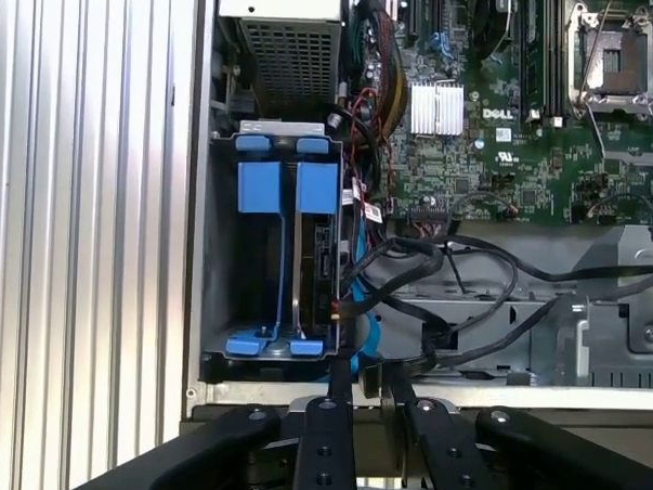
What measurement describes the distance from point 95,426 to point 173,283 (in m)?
0.14

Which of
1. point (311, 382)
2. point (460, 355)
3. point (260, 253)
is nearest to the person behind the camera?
point (311, 382)

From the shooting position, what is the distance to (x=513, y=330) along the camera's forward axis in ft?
0.88

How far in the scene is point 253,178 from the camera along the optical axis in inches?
8.73

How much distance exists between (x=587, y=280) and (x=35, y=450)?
0.46 metres

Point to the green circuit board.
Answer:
(474,155)

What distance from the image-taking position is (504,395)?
20.5cm

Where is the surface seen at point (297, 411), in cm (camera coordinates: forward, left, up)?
(10.8, 0.7, -4.2)

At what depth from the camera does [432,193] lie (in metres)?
0.36

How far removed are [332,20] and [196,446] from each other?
0.21m

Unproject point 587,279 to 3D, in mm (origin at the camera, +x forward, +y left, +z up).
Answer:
(302, -187, -24)

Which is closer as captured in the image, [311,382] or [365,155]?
[311,382]

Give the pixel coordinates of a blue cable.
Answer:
(370, 330)

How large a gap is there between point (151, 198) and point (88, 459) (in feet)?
0.74

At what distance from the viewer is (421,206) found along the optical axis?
36.1cm

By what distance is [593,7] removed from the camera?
1.217 ft

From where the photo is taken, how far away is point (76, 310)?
365 mm

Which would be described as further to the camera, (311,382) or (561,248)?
(561,248)

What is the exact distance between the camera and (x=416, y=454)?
0.09m
